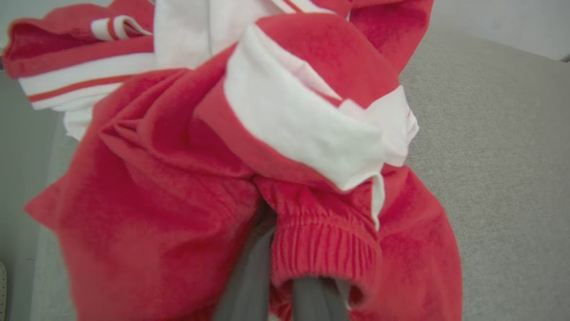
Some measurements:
what's the real distance the spot at pixel <474, 89> to the spot at pixel <436, 157>
Tell me briefly.
It's about 0.106 m.
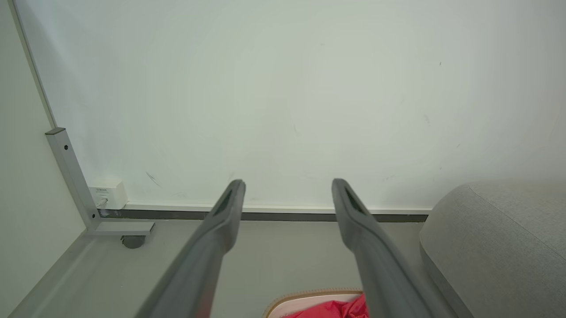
what's the real distance the spot at pixel <112, 95> to the spot at pixel <351, 263>
Tell me briefly.
It's about 0.879 m.
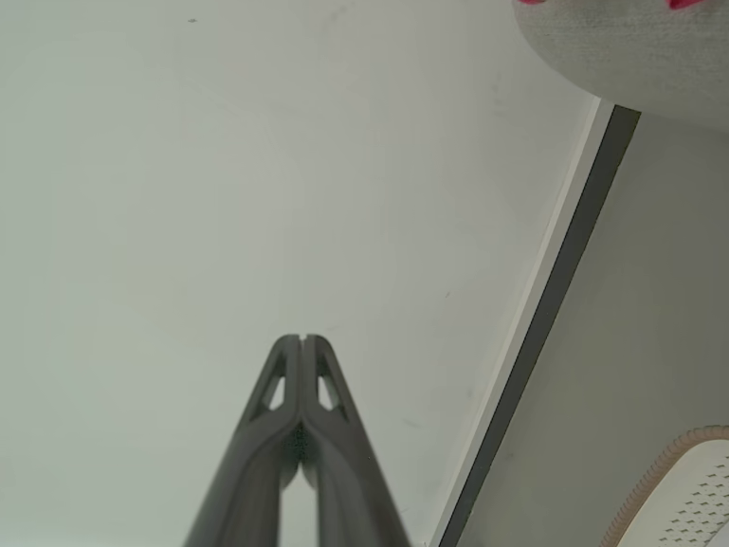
what's the real distance the spot at pixel <513, 191> to the spot at pixel <260, 72>
Tell me briefly.
It's about 0.380 m.
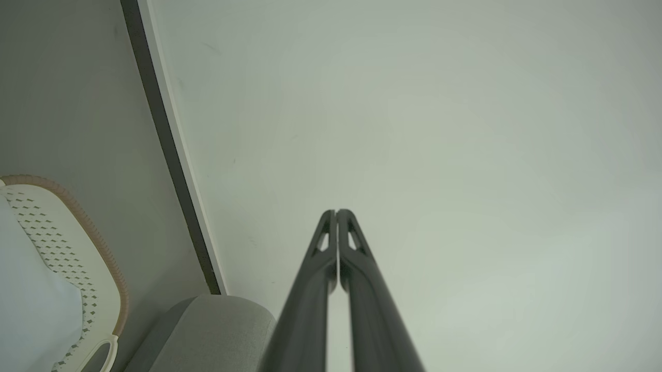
what's the real distance the basket at <72, 259> to the spot at pixel <75, 292>
Tell me briefly.
It's about 0.069 m.
